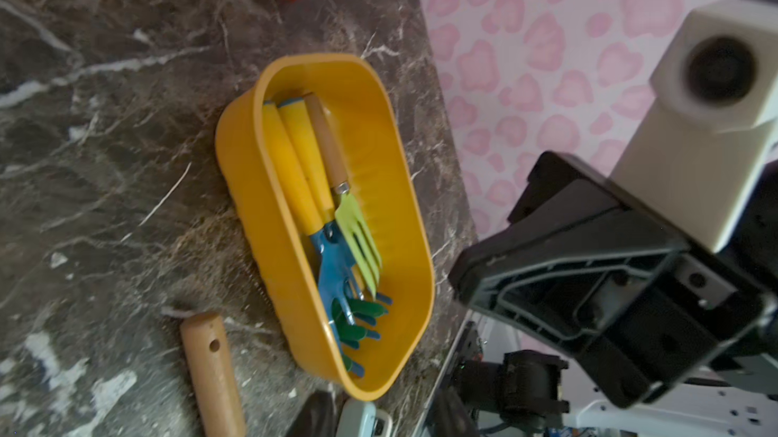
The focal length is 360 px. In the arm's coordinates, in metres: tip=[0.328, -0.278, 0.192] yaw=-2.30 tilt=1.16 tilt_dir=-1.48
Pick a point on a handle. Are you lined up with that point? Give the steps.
Handle: pixel (294, 114)
Spot straight below the gripper: (99, 364)
Offset right in the picture ≈ 0.090 m
Offset up in the picture ≈ 0.169 m
Picture right, in the arm's axes = (cos(yaw), sin(yaw)) = (cos(-2.30), sin(-2.30)) = (-0.666, -0.746)
Picture up, in the arm's axes = (-sin(yaw), cos(yaw)) = (0.746, -0.666)
Move = offset right × picture right + offset up × picture up = 0.090 × (-0.666, -0.746) + 0.169 × (0.746, -0.666) = (0.066, -0.180) m
Goal = tip + move = (0.328, -0.278) + (0.066, -0.180) = (0.394, -0.458) m
Length of the move = √(0.066² + (-0.180)²) = 0.192 m
Lined up (within 0.02 m)? 0.192 ≥ 0.02, so no
